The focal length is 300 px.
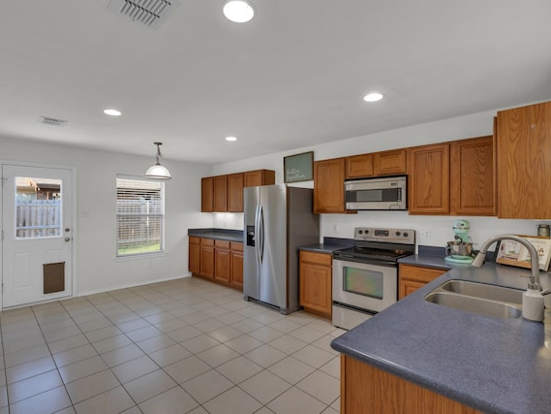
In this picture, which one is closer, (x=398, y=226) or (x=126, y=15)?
(x=126, y=15)

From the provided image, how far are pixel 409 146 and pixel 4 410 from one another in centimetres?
429

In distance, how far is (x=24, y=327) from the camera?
3.37 metres

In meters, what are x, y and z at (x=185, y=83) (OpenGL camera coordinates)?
(-0.70, 0.95, -2.27)

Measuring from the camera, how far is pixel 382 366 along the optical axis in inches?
39.8

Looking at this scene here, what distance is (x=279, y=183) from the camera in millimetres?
4985

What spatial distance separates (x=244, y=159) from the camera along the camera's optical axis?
18.4 feet

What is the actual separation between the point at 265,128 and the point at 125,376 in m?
2.83

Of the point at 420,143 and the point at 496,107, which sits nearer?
the point at 496,107

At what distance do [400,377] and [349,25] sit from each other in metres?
1.63

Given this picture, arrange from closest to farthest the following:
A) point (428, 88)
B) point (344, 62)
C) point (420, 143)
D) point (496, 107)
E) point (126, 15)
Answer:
point (126, 15), point (344, 62), point (428, 88), point (496, 107), point (420, 143)

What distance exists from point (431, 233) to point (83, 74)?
3590 millimetres

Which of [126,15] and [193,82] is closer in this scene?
[126,15]

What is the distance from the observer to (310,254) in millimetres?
3897

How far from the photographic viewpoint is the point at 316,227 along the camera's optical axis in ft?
14.3

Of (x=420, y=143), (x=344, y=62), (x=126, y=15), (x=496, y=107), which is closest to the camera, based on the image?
(x=126, y=15)

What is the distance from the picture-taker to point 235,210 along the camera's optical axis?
5417 millimetres

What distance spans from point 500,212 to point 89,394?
11.3ft

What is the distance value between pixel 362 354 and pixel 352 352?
0.14 ft

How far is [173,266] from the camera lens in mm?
5740

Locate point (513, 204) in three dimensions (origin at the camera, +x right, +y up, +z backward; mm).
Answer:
(1811, 22, -2327)

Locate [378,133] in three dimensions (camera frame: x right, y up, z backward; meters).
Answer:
(1.30, 0.93, -3.82)

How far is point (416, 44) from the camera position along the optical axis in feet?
5.85
